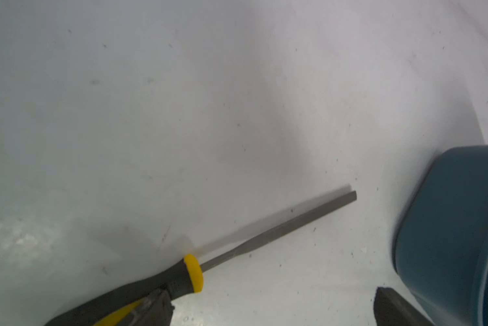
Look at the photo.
1. Please estimate how far the dark teal storage box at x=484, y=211 lies ahead of the gripper tips along its pointing axis. In millimetres, please. A rough figure will do.
71
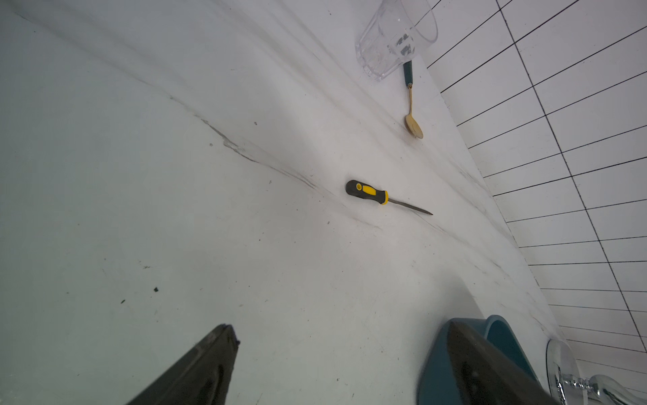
2. Please estimate how far the gold spoon lies ahead of the gripper tips along its pointing axis. In millimetres, please. A rough figure will do.
318
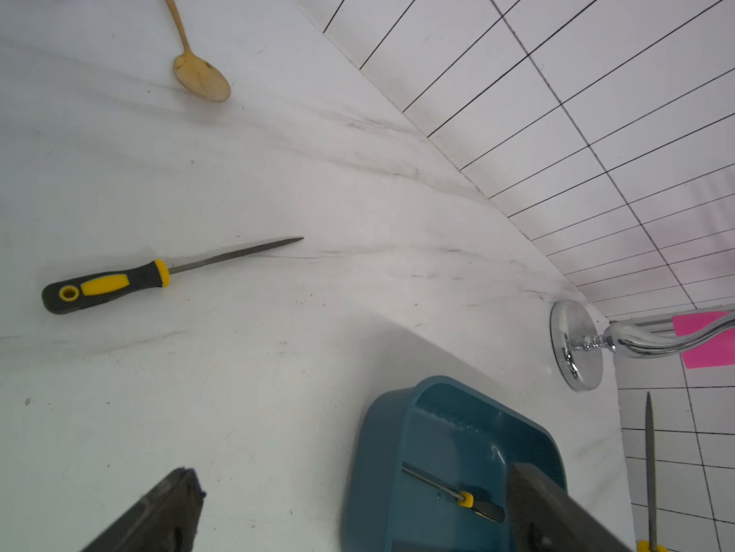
3. Please estimate how far the gold spoon lies ahead of the gripper tips along its pointing axis. In millimetres, please. A rough figure will do.
237
